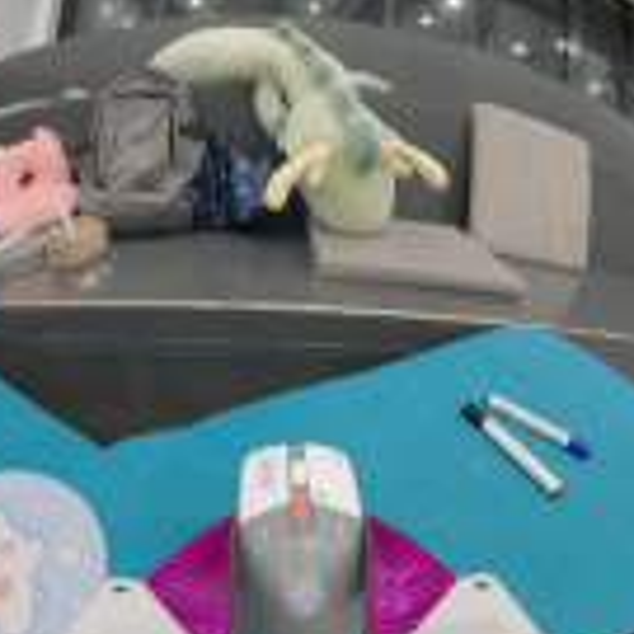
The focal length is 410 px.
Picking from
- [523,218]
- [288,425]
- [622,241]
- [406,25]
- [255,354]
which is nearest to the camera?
[288,425]

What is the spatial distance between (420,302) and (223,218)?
0.559 meters

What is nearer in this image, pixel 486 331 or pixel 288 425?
pixel 288 425

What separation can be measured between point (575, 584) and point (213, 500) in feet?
1.025

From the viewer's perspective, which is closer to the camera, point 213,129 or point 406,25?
point 213,129

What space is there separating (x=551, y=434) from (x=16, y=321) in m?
0.845

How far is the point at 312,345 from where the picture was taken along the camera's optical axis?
2.225ft

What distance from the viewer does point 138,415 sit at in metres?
0.697

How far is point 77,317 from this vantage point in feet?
2.025

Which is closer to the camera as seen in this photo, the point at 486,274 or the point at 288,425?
the point at 288,425

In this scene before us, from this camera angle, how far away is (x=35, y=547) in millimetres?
213

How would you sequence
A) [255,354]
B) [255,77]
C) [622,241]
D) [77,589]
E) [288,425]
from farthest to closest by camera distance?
1. [622,241]
2. [255,77]
3. [255,354]
4. [288,425]
5. [77,589]

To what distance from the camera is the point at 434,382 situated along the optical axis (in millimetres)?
489

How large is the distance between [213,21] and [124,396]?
1545 millimetres

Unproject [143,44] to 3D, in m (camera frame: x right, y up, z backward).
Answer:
(-0.707, 1.180, -1.321)

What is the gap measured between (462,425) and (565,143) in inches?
46.68

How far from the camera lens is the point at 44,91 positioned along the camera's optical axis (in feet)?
4.295

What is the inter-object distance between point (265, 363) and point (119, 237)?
1.931 ft

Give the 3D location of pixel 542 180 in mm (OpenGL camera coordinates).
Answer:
(708, 450, -1108)

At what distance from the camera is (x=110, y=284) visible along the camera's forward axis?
690mm

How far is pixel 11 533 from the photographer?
217mm

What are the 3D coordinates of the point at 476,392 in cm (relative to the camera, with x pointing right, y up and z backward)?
(19.8, -8.9, -47.6)

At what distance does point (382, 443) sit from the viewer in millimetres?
378
